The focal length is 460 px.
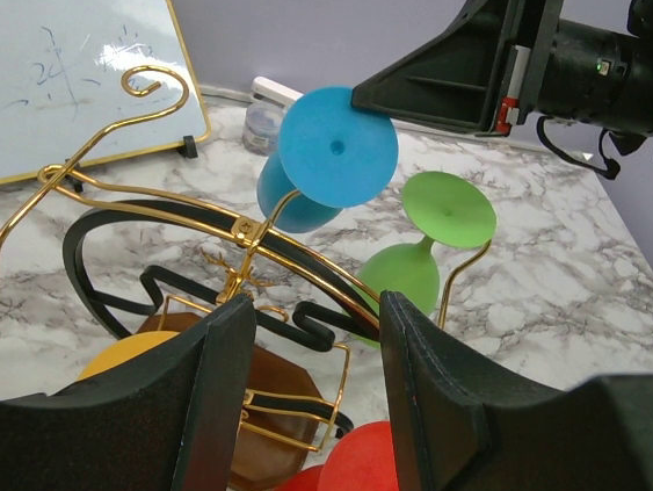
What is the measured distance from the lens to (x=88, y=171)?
1.914 ft

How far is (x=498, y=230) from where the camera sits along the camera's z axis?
76.2 cm

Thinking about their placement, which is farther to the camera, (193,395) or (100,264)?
(100,264)

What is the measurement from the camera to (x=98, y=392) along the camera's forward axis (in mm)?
71

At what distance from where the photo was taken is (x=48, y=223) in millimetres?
528

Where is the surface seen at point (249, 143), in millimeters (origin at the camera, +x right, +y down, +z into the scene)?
(-113, -152, 677)

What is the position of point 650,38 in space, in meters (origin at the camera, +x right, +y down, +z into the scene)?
(0.193, -0.123, 0.262)

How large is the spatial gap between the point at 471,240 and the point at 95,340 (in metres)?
0.39

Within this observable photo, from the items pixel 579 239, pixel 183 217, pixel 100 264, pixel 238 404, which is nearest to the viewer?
pixel 238 404

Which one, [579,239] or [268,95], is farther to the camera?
[579,239]

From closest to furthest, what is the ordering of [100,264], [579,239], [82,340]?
[82,340]
[100,264]
[579,239]

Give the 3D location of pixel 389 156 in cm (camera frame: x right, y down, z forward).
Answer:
(3.9, -5.5, 28.0)

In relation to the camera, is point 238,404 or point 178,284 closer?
point 238,404

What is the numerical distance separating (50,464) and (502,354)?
64.7 cm

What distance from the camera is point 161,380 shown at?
0.256 ft

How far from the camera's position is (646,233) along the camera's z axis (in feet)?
2.90

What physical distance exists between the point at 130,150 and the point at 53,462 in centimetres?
59.6

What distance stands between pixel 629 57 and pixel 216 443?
0.992 ft

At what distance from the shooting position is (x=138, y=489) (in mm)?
65

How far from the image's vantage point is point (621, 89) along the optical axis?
26.5cm

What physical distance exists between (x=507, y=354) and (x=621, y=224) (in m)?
0.47

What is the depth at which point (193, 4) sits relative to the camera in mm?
635

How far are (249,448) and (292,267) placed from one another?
10.63 inches
